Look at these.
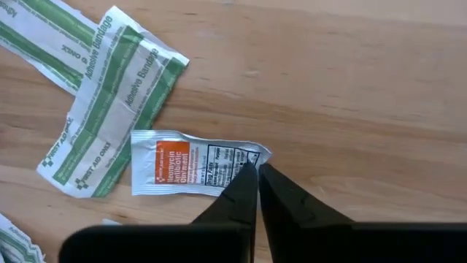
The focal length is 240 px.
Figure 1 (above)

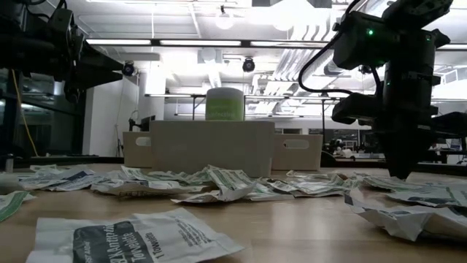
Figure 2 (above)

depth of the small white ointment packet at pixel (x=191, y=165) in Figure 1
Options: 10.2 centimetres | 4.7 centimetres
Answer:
10.2 centimetres
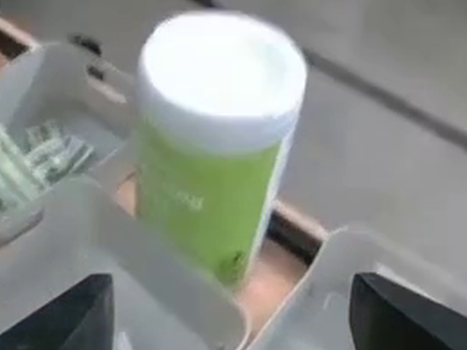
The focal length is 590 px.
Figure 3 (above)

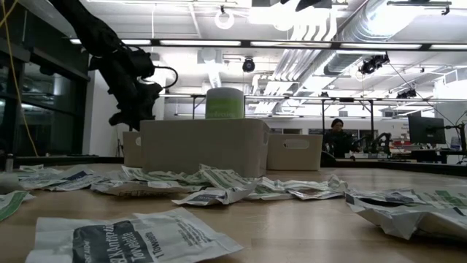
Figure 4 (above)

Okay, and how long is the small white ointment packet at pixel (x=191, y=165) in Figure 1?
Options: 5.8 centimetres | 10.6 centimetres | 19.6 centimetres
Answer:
5.8 centimetres
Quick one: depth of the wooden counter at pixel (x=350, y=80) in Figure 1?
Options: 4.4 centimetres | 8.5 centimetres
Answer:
8.5 centimetres
